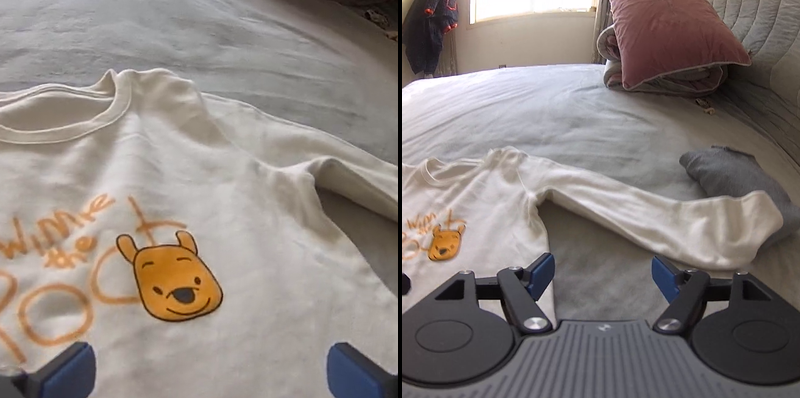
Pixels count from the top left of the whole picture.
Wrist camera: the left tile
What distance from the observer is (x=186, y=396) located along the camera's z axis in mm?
192

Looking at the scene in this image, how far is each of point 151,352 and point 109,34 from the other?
1.210ft

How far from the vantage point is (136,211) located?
10.45 inches

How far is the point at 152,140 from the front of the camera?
34.0cm

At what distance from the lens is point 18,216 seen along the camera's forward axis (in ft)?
0.81

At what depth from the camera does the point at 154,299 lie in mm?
226

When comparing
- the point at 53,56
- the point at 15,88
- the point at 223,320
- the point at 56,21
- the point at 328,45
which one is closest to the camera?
the point at 223,320

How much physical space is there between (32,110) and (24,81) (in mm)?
66

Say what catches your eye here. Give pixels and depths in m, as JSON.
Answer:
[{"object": "cream shirt", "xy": [69, 251], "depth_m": 0.238}]

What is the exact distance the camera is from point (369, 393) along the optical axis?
0.331 feet

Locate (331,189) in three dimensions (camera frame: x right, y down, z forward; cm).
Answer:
(10.0, -0.8, 33.8)

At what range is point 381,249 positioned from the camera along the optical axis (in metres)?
0.32

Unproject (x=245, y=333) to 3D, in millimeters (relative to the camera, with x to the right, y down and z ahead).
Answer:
(24, 69, 225)

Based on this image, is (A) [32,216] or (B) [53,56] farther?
(B) [53,56]

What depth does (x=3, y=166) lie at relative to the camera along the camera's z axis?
0.27 metres

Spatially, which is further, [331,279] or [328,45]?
[328,45]

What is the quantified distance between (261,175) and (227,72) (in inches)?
7.03

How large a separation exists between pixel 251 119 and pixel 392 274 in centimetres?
17.6
